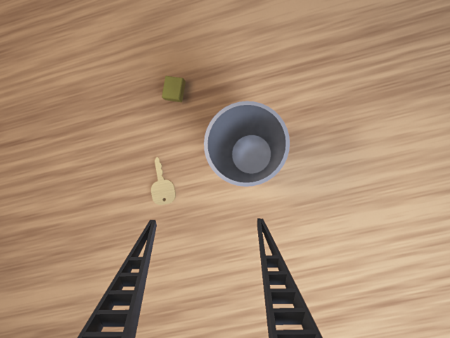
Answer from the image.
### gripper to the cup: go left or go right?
Right

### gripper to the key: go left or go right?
Left

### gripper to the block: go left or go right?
Left

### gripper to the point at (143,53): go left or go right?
Left

